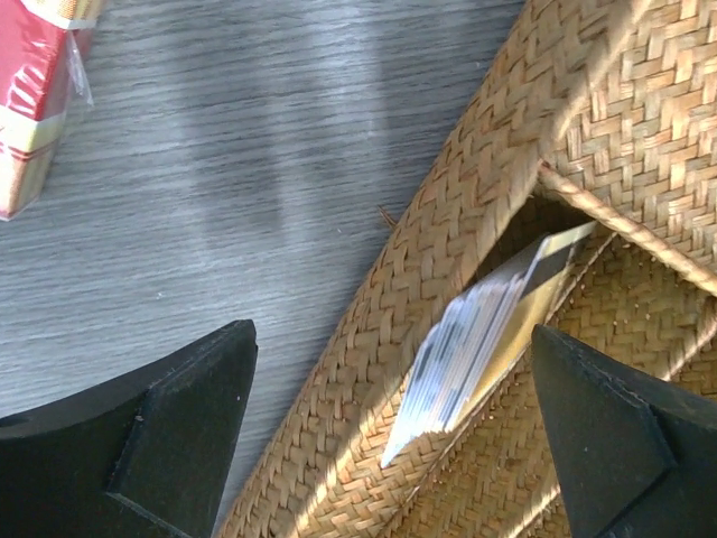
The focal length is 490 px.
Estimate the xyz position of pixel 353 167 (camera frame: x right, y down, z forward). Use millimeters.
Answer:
(-1, -35, 170)

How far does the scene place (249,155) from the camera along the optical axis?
0.164 metres

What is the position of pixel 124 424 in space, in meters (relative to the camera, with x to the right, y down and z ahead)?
(-0.038, 0.025, 0.082)

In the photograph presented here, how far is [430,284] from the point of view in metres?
0.136

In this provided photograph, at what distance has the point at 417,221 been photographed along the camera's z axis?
0.502 feet

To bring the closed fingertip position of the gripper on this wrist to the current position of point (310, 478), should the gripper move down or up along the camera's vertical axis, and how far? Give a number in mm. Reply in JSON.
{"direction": "down", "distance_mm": 52}

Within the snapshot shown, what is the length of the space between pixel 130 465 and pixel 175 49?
11.8cm

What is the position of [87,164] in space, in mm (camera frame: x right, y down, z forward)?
(-85, -33, 161)

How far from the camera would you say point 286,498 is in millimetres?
176

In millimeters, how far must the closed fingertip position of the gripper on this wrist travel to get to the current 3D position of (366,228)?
47

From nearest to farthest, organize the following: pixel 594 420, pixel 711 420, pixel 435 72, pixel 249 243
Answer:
pixel 711 420, pixel 594 420, pixel 435 72, pixel 249 243

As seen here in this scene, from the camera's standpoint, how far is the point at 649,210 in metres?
0.186

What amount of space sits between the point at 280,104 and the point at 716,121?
0.163m

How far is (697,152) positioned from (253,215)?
0.564ft

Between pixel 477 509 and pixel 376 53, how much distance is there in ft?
0.609

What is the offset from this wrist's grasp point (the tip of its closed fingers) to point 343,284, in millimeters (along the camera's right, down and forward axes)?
(-15, -13, 42)

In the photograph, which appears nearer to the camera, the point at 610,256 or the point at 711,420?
the point at 711,420

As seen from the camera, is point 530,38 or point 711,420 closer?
point 711,420

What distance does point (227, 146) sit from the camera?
162 millimetres

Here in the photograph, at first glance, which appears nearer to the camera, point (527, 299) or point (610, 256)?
point (527, 299)

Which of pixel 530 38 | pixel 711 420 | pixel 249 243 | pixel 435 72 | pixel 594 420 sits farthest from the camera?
pixel 249 243

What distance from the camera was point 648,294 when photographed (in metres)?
0.162

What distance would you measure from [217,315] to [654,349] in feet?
0.516

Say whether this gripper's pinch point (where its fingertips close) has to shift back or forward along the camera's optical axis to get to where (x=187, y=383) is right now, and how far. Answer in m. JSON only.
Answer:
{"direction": "back", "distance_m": 0.045}

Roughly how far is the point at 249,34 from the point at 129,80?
38 millimetres

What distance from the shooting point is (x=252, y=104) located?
0.157 m

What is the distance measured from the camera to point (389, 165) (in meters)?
0.170
